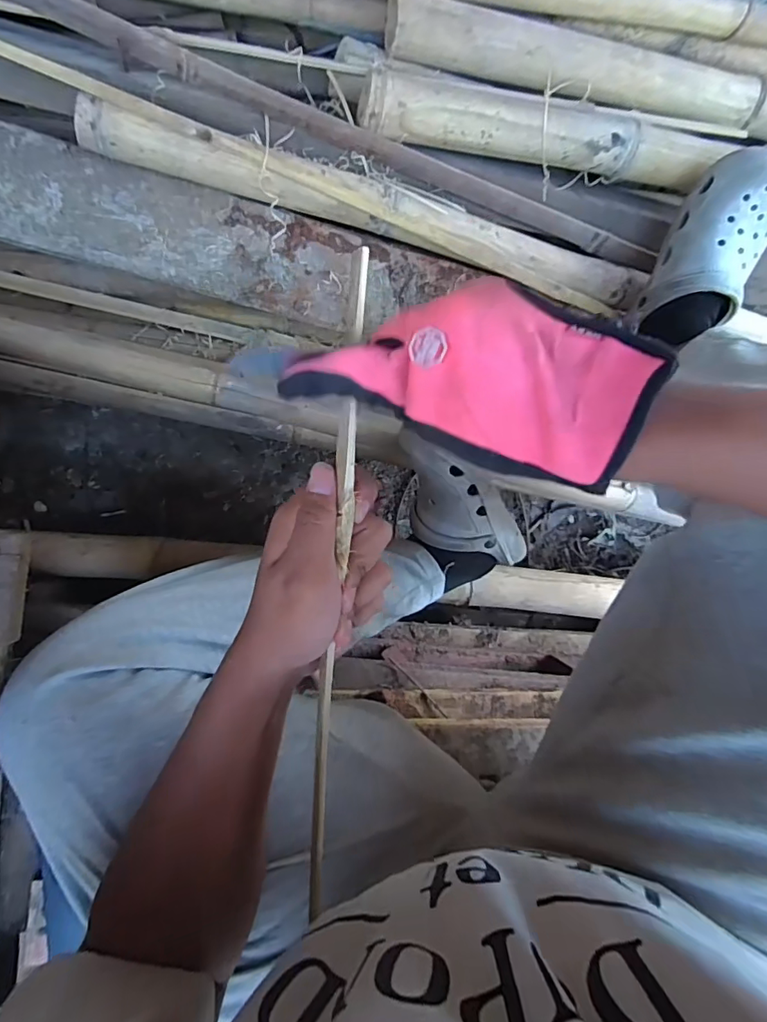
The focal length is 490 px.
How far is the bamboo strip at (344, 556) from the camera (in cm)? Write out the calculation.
Edge pixels: (361, 246), (310, 926)
Real size ~ 38.2 cm
Size in pixels = sqrt((361 - 310)**2 + (926 - 246)**2) = 682 px
Distance = focal length * real size / size in pixels = 490 * 38.2 / 682 = 27.4 cm
